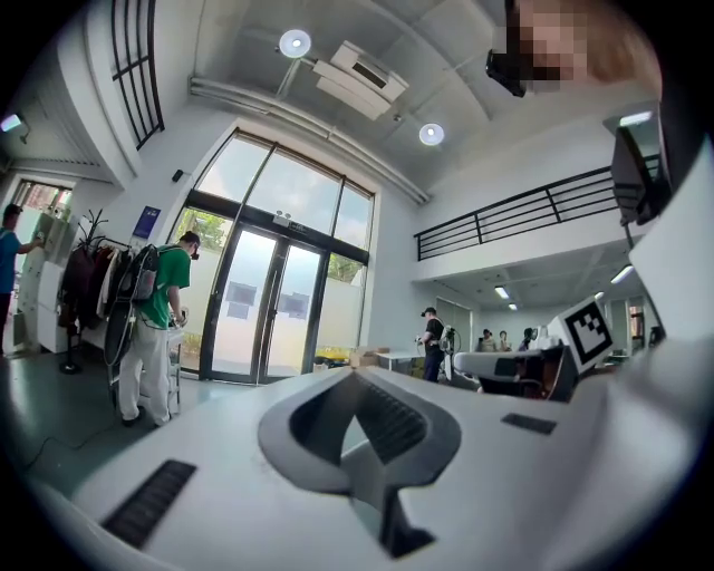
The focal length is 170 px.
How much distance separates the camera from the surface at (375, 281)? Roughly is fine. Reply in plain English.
That's 3.2 meters.
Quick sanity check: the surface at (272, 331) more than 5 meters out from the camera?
no
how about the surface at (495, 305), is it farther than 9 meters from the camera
no
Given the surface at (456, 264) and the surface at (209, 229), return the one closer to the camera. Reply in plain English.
Pretty sure it's the surface at (209, 229).
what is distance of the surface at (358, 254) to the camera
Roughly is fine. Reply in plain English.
3.4 meters or so.
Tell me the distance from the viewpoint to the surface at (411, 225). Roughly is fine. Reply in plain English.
4.1 meters from the camera.
